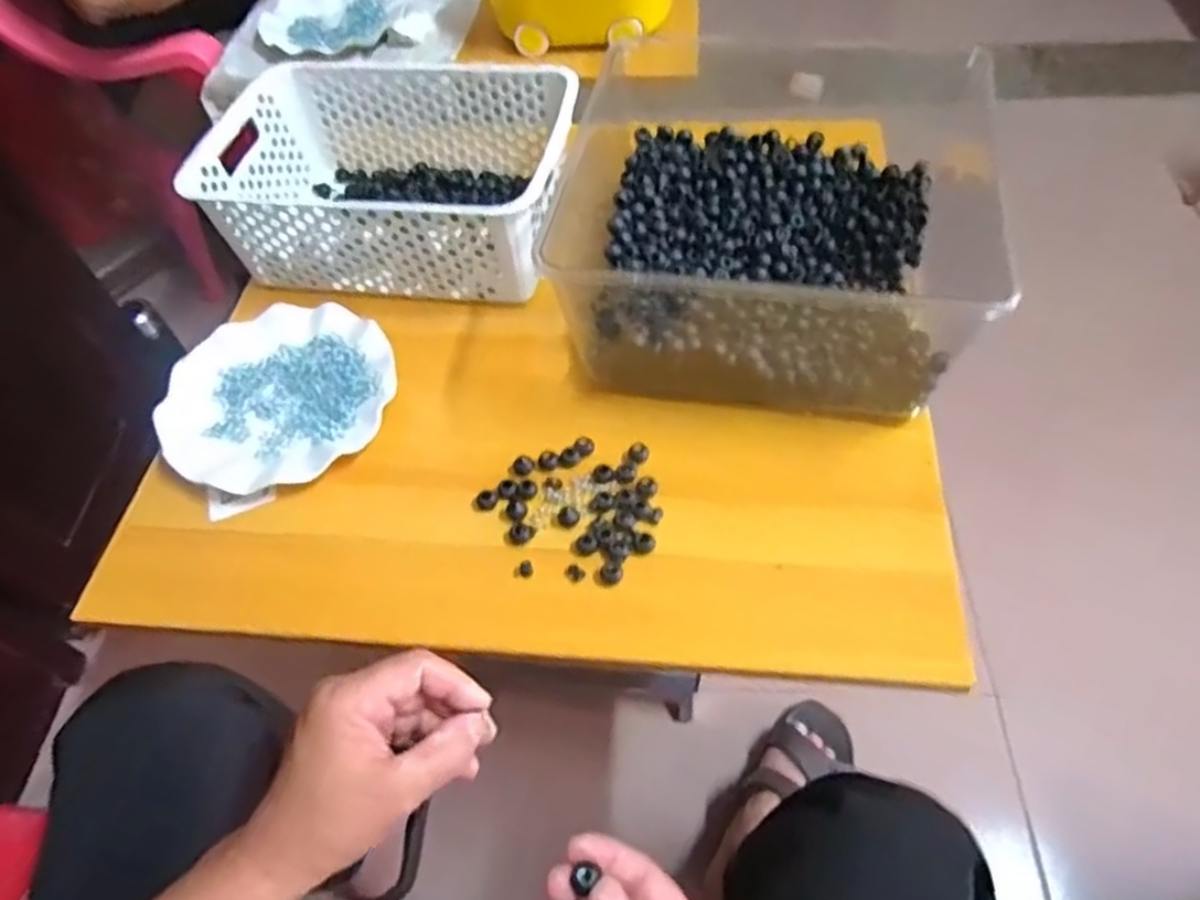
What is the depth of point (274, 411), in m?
0.613
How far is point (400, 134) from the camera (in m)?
0.648
